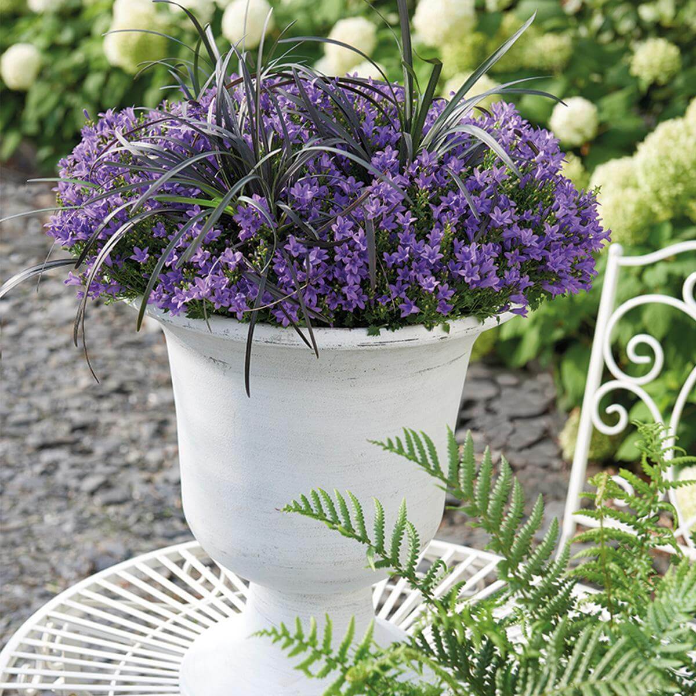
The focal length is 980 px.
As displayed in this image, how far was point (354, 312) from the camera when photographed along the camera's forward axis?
1.17 meters

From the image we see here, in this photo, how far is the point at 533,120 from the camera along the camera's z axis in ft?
10.2

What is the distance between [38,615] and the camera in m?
1.50

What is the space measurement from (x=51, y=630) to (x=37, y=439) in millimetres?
1645

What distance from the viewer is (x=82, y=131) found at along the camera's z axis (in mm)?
1352

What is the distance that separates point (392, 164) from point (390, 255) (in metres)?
0.14

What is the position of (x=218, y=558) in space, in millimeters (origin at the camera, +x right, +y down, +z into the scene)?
(-185, 300, 1393)

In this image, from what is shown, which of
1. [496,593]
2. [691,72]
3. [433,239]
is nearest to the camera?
[496,593]

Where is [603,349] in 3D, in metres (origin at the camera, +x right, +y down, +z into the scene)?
(0.51, 0.00, 1.94)

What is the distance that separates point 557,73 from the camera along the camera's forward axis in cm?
319

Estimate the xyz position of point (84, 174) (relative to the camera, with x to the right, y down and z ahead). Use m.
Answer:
(-0.34, -0.22, 1.26)

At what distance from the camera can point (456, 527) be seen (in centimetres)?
269

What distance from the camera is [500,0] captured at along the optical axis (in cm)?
340

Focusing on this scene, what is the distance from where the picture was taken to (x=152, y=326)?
377cm

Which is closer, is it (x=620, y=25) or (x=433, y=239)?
(x=433, y=239)

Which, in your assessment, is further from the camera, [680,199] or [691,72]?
[691,72]

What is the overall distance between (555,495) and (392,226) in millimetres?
1835

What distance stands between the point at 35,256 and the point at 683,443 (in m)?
2.80

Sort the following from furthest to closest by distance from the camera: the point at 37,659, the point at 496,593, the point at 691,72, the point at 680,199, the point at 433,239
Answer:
the point at 691,72 → the point at 680,199 → the point at 37,659 → the point at 433,239 → the point at 496,593

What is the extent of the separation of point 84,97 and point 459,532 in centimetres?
307

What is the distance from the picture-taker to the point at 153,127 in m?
1.36

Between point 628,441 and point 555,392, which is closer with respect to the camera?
point 628,441

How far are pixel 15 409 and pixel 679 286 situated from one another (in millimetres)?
2068
